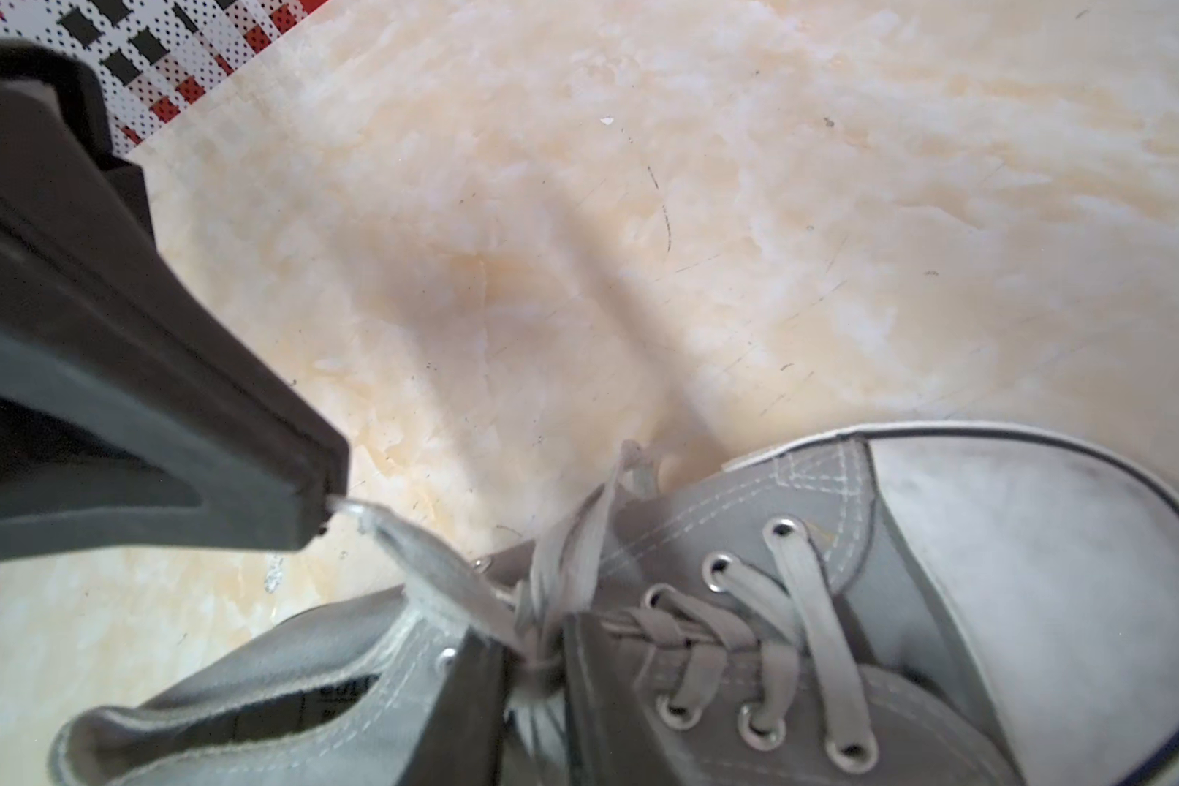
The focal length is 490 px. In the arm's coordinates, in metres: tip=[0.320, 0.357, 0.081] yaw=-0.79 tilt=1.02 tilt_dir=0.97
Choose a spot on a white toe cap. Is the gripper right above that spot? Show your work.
White toe cap: pixel (962, 553)
Where the gripper would land: (530, 655)
Error right in the image ~ 0.086 m
Error up in the image ~ 0.017 m
Image right, in the arm's axes = (cos(yaw), sin(yaw)) = (cos(-0.79), sin(-0.79)) = (0.704, -0.710)
Image up, in the arm's axes = (-sin(yaw), cos(yaw)) = (0.710, 0.704)
Move = error right * image right + error up * image up = 0.086 * (0.704, -0.710) + 0.017 * (0.710, 0.704) = (0.073, -0.049) m
Goal = tip + move = (0.320, 0.357) + (0.073, -0.049) = (0.393, 0.308) m
Distance to move = sqrt(0.073**2 + (-0.049)**2) = 0.088 m
Lined up (within 0.02 m)? 0.088 >= 0.02, so no
